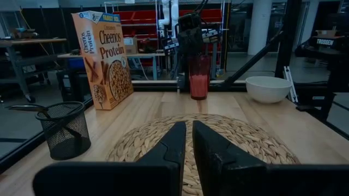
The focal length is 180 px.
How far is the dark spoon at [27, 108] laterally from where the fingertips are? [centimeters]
26.9 centimeters to the left

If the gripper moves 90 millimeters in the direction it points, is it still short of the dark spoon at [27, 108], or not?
yep

